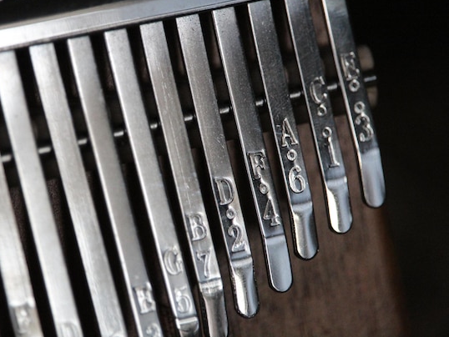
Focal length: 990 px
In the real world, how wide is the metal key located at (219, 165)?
0.4 centimetres
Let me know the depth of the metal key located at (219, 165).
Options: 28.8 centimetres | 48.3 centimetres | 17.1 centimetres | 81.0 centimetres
17.1 centimetres
